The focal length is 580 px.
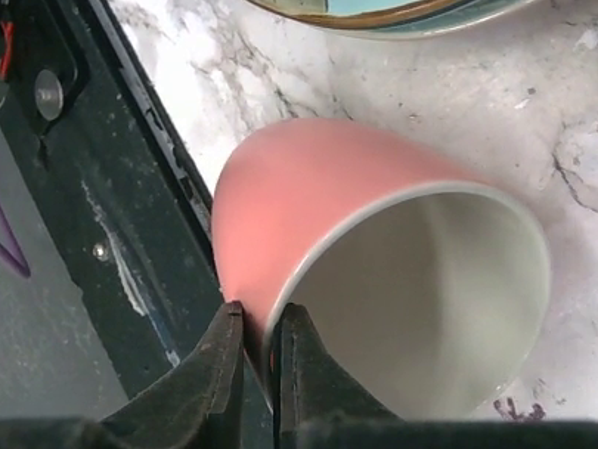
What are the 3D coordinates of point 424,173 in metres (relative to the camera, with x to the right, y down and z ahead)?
(0.029, -0.012, 0.132)

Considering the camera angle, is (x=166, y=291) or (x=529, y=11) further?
(x=166, y=291)

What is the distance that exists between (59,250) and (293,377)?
1.113 feet

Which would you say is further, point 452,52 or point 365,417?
point 452,52

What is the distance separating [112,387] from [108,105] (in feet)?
0.609

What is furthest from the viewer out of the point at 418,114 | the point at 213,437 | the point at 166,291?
the point at 166,291

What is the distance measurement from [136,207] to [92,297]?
0.082 metres

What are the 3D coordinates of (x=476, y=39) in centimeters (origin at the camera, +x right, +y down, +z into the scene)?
(6.1, -6.4, 20.0)

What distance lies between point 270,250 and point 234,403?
0.050 meters

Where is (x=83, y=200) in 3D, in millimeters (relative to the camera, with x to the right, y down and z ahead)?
(-136, -15, 364)

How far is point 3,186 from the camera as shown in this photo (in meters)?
0.427

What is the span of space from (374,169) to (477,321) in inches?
2.83

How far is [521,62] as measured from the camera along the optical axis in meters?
0.192

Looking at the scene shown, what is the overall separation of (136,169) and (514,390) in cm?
22.8

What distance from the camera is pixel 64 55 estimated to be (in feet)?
1.111

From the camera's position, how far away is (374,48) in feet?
0.738

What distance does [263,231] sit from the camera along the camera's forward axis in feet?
0.477

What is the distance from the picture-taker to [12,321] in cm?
46.2

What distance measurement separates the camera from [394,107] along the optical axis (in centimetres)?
22.4

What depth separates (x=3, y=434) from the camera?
3.3 cm

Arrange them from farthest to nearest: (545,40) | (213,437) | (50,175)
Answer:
(50,175)
(545,40)
(213,437)

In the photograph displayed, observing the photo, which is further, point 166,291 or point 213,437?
point 166,291

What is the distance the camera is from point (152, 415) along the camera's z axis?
0.078m
